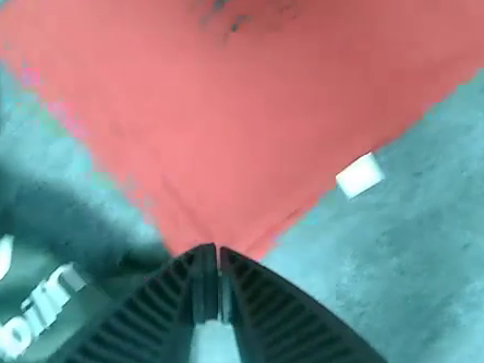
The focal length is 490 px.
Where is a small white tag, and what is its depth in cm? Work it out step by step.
Position in the image: (360, 174)
Edges: (339, 188), (378, 164)
Apparent size = √((378 − 339)² + (188 − 164)²) = 46 px
True size ≈ 2.0 cm
Distance = focal length × true size ÷ apparent size = 490 × 2.0 ÷ 46 = 21.3 cm
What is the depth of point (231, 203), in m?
0.226
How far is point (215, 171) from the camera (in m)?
0.220
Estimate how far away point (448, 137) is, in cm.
20.6
